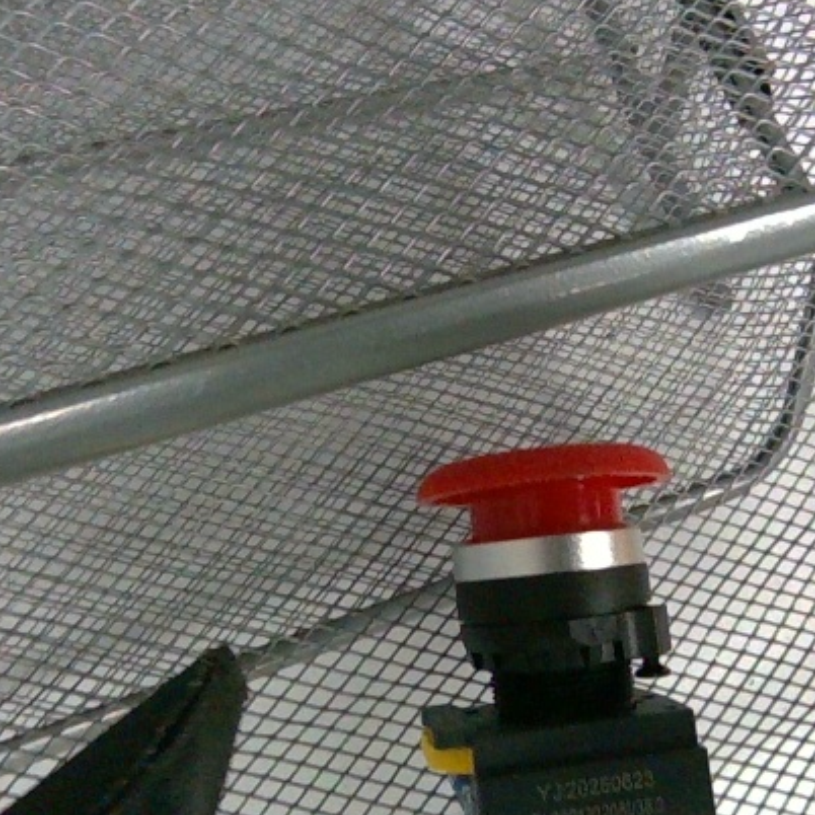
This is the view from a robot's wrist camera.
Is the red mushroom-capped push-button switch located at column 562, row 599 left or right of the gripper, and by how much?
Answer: 0.3 cm to the right
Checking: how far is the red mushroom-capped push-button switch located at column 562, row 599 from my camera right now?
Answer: 11.4 cm
